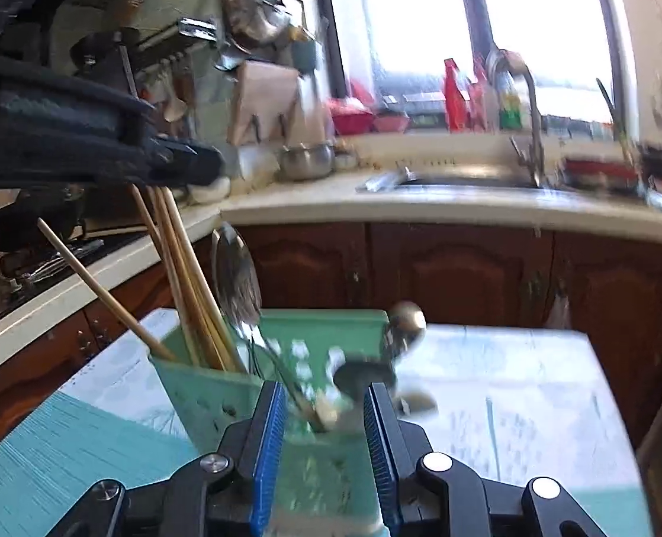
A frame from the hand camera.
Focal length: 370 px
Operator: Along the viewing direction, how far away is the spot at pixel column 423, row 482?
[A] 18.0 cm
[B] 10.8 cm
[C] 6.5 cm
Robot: C
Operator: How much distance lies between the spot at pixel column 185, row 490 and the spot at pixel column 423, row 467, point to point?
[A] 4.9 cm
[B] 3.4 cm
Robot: A
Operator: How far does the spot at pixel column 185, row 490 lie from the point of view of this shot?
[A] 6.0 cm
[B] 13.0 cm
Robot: A
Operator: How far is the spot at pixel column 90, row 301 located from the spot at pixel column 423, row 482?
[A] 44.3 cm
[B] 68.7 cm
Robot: B
